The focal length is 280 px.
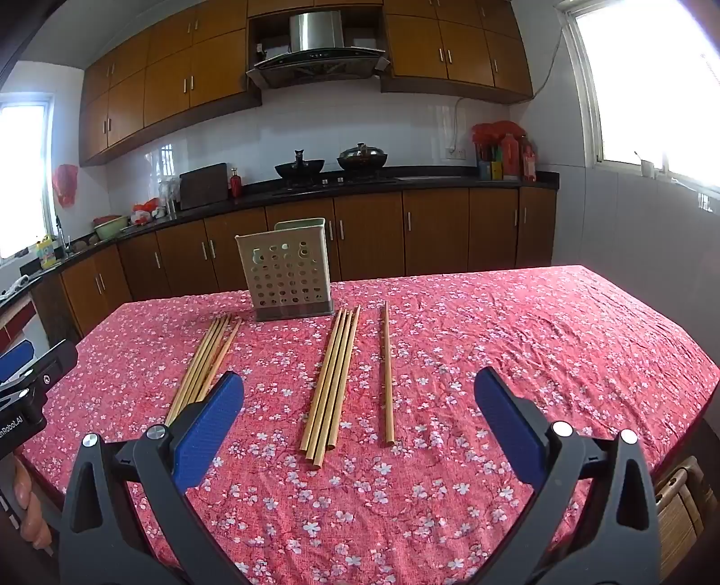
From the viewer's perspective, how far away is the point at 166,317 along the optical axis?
18.41 inches

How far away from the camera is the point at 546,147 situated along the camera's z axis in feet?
4.930

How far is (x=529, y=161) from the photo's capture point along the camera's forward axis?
4.950 feet

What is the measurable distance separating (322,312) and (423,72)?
1768mm

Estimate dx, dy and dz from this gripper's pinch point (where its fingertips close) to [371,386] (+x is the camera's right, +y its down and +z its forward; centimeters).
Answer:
(1.1, 6.4, 15.9)

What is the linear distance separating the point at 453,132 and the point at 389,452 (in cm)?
227.5

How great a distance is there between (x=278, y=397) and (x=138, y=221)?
2248mm

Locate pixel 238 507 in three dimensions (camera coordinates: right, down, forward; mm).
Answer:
(-96, 171, 155)

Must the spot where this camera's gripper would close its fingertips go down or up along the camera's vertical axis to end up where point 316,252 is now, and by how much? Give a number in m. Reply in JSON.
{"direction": "up", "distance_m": 0.095}

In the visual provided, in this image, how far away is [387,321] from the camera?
0.401 meters

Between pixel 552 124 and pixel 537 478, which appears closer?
pixel 537 478

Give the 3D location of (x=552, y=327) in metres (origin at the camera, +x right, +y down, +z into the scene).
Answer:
(0.288, 0.053, 0.341)

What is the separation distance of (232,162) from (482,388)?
2.213 m

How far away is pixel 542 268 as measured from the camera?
0.567 m

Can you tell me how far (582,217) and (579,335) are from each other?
1.634m

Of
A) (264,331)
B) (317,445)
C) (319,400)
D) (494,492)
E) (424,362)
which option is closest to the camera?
(494,492)

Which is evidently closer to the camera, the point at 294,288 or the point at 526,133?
the point at 294,288

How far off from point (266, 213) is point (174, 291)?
83.4 centimetres

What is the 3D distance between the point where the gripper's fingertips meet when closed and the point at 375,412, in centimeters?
14.8

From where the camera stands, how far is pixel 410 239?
158.2cm

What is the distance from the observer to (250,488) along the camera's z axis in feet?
0.570

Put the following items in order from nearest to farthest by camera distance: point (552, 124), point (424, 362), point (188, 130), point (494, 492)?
1. point (494, 492)
2. point (424, 362)
3. point (552, 124)
4. point (188, 130)

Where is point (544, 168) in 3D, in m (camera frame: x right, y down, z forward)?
(1.394, -0.931, 1.600)

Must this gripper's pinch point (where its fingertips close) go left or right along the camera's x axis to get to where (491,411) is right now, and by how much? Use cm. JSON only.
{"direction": "right", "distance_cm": 4.8}

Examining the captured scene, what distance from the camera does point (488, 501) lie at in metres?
0.149

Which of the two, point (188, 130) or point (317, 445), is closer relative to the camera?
point (317, 445)

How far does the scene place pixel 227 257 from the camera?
1499 mm
